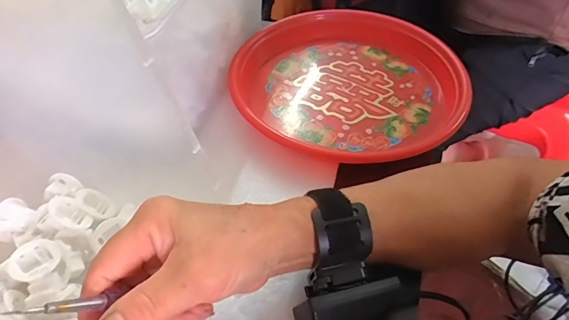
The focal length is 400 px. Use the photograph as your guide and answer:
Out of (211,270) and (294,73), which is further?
(294,73)

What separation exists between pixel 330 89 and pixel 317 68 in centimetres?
3.8

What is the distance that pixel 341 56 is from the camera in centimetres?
47.7

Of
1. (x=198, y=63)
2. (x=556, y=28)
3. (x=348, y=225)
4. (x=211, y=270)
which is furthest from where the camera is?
(x=556, y=28)

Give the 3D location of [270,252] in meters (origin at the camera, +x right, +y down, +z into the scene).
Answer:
(-0.008, 0.053, 0.229)

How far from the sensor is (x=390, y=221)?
0.27 meters

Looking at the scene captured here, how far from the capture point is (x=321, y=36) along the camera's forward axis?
503mm

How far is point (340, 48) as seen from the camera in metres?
0.49

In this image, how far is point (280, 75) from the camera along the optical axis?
0.46 metres

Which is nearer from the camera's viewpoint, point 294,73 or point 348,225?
point 348,225

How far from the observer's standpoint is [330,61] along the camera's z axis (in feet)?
1.54

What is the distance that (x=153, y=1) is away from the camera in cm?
37.4

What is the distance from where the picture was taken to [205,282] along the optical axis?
0.662ft

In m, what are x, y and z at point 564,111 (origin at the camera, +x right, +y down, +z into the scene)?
(0.563, -0.098, 0.811)

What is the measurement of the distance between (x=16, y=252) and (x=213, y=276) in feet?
0.58

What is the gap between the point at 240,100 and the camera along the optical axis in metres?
0.39

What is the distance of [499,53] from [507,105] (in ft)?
0.31

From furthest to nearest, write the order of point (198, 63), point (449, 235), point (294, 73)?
point (294, 73) → point (198, 63) → point (449, 235)

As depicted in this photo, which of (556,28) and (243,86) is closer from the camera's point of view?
(243,86)

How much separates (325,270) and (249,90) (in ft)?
0.74

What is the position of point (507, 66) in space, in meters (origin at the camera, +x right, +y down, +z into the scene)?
(0.387, -0.163, 0.703)

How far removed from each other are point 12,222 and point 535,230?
38.0 cm

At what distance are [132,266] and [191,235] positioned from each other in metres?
0.04
